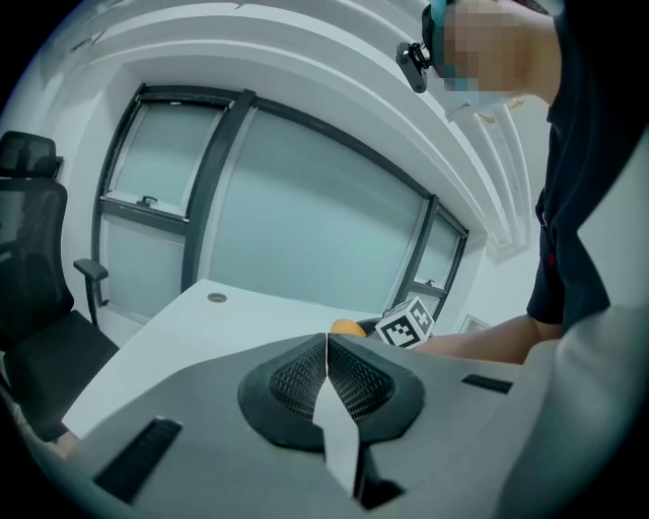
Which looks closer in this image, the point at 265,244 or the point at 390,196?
the point at 265,244

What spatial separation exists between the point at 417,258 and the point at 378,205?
63.7 cm

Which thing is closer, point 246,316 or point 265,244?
point 246,316

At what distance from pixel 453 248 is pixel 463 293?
57.6cm

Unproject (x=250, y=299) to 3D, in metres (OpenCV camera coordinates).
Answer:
(-0.286, 0.160, 0.543)

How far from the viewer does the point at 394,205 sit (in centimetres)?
121.4

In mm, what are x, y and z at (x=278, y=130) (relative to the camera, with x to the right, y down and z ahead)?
(-310, -839, 808)

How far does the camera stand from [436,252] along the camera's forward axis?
1.51m

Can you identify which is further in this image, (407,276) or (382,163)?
(407,276)

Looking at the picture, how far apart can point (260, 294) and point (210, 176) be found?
71.4cm

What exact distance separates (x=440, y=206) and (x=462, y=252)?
2.717 feet

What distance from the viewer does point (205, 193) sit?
69.0cm

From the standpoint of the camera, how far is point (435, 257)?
1524 mm

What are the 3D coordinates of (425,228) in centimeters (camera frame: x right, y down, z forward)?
(93.8, -27.8, 128.3)

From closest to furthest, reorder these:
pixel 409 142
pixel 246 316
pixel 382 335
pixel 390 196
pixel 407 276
pixel 382 335
pixel 246 316
pixel 409 142
pixel 390 196
pixel 407 276

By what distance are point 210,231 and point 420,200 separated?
1.75 m

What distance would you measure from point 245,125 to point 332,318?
1.23m

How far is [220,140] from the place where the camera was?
639 millimetres

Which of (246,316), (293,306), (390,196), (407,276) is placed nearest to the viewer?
(246,316)

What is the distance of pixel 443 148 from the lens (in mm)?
834

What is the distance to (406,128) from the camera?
0.71m

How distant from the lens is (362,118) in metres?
0.69

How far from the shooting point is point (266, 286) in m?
1.03
